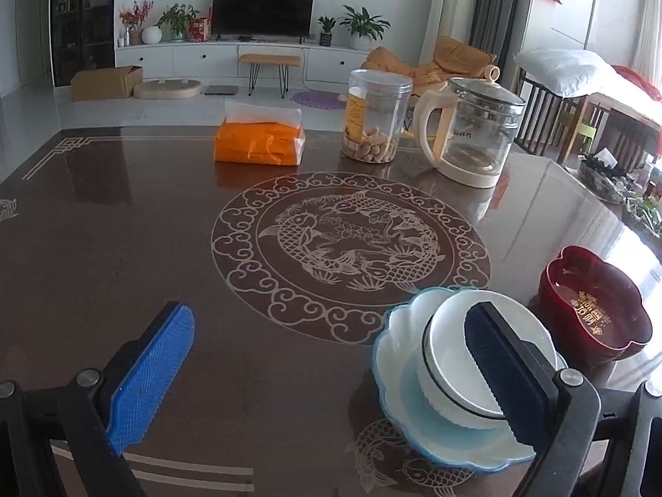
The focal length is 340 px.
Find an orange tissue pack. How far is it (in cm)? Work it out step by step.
Location: (258, 142)
Edge pixels: (217, 130), (305, 140)
Size in the image = sqrt((305 - 217)^2 + (140 - 130)^2) = 89 px
Actual size ≈ 14.4 cm
Distance from the camera = focal length * actual size / size in the image = 340 * 14.4 / 89 = 55.0 cm
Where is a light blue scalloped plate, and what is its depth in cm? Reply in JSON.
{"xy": [391, 359], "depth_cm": 23.6}
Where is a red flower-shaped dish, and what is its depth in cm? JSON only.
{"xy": [594, 305], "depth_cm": 32.0}
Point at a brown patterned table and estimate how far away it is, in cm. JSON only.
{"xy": [102, 248], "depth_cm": 33.8}
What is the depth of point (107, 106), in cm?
214.2
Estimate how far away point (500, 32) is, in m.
2.094
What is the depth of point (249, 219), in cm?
42.4
